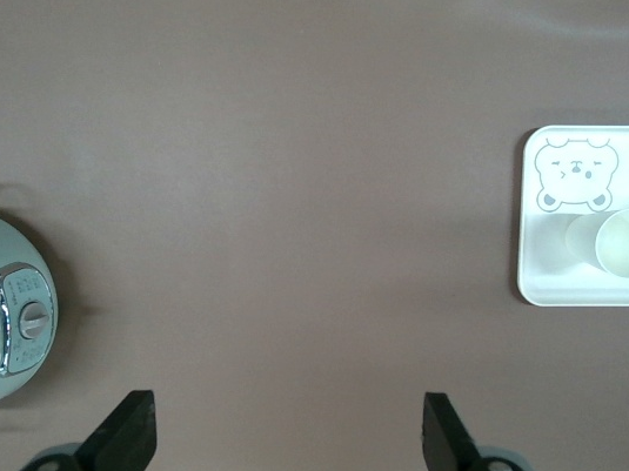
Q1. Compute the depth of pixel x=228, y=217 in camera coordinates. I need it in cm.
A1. 56.9

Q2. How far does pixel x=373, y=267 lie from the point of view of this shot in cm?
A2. 57.1

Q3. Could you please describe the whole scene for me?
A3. A mostly empty, greyish-brown surface is seen from above, with two dark gripper fingers reaching in from the bottom edge. On the right, a white tray with a white cup lying on it is partly cut off by the frame. On the left, a rounded, pale appliance with a control panel and a knob is also only partly in view.

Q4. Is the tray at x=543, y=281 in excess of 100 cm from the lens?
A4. no

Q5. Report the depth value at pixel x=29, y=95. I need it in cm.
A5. 56.1

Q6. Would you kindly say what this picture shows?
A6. It shows a plain greyish-brown surface with a white tray holding a white cup on the right, part of a pale appliance with a dial on the left, and two black gripper fingers at the bottom.

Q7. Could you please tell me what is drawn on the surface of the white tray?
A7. It has a simple line drawing of a cartoon bear.

